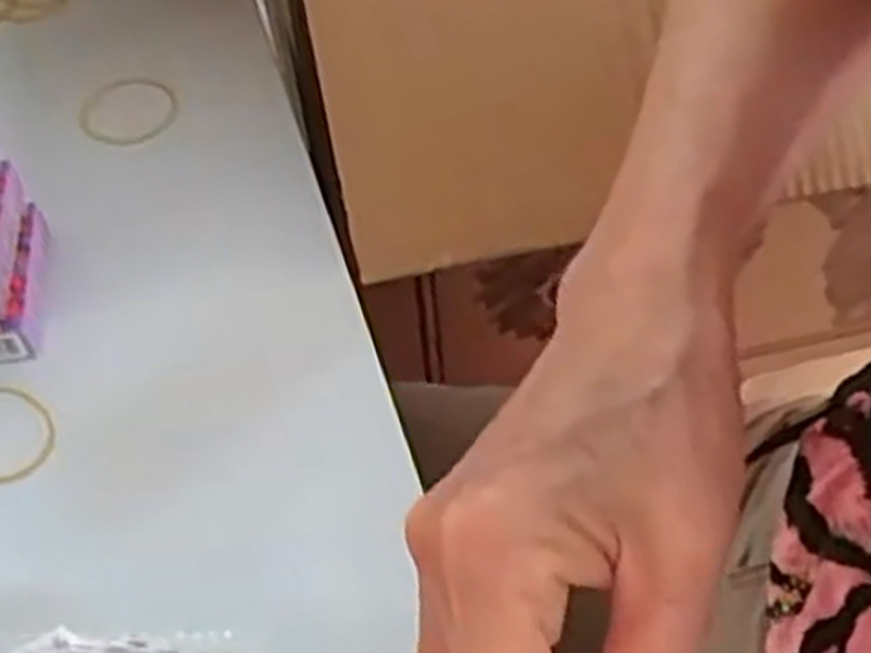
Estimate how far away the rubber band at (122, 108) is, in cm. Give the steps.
Edges: (78, 112), (177, 111)
Physical size ~ 4.7 cm
Size in the image = sqrt((177 - 78)**2 + (112 - 111)**2) = 99 px
Focal length ~ 1190 px
Distance from the camera = focal length * physical size / size in the image = 1190 * 4.7 / 99 = 56.5 cm
